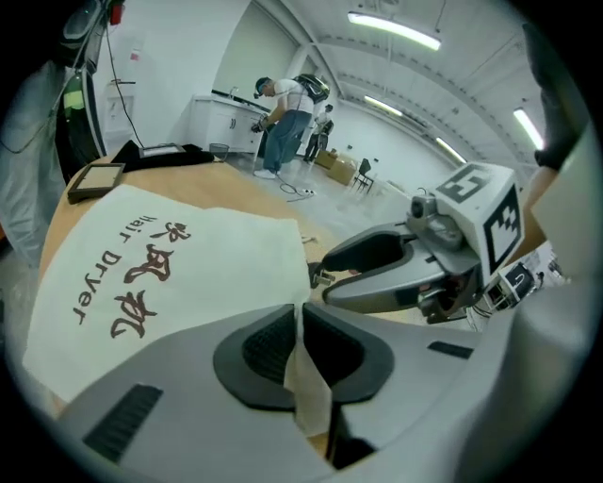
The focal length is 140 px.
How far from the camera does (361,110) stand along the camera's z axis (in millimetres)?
3548

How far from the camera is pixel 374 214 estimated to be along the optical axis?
2.041 m

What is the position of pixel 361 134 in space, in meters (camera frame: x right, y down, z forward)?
(2.057, -3.487, 3.956)

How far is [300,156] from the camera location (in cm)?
383.4

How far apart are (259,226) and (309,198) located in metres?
1.557

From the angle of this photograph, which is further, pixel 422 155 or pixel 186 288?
pixel 422 155

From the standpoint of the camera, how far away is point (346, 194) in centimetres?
253.2

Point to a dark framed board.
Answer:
[93, 176]

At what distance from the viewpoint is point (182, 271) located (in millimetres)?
122

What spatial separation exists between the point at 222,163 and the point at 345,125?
5.397m

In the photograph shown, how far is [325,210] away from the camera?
5.193 ft

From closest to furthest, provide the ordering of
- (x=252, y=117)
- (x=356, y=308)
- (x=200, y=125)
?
(x=356, y=308) < (x=200, y=125) < (x=252, y=117)

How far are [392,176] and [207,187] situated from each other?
5560mm

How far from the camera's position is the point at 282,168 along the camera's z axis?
230.6 cm

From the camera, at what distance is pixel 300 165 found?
3027 millimetres

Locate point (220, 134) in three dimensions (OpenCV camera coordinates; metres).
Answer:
(-0.919, -1.182, 1.284)

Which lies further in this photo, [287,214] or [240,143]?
[240,143]

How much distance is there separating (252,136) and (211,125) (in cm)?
69.5
